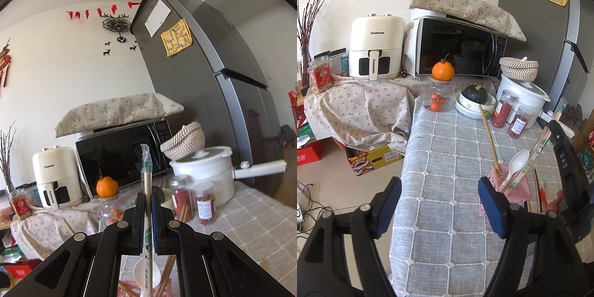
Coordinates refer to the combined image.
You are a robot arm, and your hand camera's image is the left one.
From this vantage point, how far off is the point at (229, 192)?
(1) 40.4 centimeters (2) 20.3 centimeters
(1) 40.4 centimeters
How far is the point at (219, 250) from the grey fridge seen at (223, 75)?
(1) 66.8 centimeters (2) 108.7 centimeters
(1) 66.8 centimeters
Of the point at (51, 75) and the grey fridge seen at (223, 75), which has the smaller depth?
(1) the point at (51, 75) (2) the grey fridge seen at (223, 75)
(2) the grey fridge seen at (223, 75)
